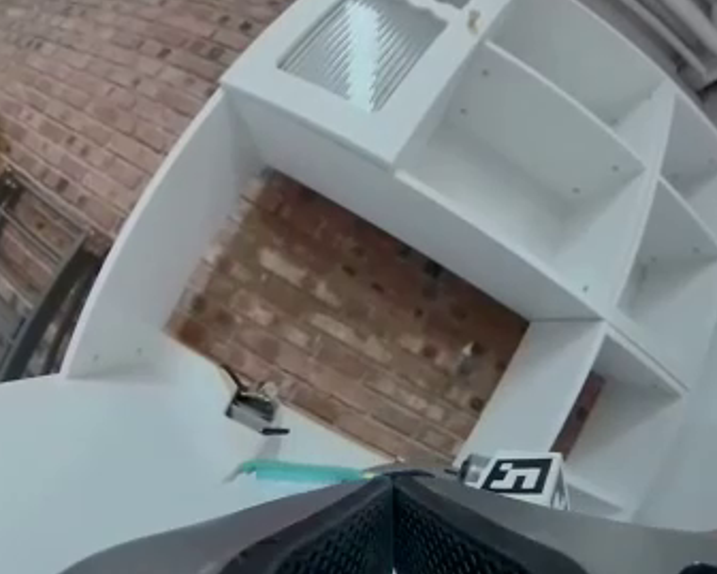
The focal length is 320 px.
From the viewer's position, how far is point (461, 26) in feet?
1.50

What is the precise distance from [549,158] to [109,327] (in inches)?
35.92

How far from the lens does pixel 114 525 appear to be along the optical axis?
0.23 metres

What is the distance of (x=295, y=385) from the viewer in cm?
70.8

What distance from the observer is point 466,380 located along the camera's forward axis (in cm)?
72.7

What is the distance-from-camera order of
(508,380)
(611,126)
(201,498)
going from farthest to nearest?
1. (611,126)
2. (508,380)
3. (201,498)

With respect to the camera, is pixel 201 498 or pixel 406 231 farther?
pixel 406 231

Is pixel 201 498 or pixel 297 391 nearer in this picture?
pixel 201 498

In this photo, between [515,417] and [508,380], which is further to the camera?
[508,380]

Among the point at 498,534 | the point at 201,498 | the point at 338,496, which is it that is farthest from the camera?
the point at 201,498

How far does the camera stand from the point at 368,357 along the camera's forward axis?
0.72m

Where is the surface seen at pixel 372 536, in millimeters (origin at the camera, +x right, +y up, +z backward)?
(3, -80, -86)

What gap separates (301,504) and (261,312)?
66.9 centimetres

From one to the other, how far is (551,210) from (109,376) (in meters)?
1.00

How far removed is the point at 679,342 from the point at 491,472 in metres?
0.64

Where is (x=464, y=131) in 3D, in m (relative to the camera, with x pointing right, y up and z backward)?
(0.245, 0.376, -0.714)

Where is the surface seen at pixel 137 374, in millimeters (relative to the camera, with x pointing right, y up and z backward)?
(-432, -161, -554)

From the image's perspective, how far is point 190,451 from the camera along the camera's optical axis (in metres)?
0.43

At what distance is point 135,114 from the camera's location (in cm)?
76.1

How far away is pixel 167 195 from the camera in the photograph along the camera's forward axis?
46.1 cm

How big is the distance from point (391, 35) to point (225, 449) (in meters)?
0.74

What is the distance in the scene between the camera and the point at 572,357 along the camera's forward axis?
0.46 m

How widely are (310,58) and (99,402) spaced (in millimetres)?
614
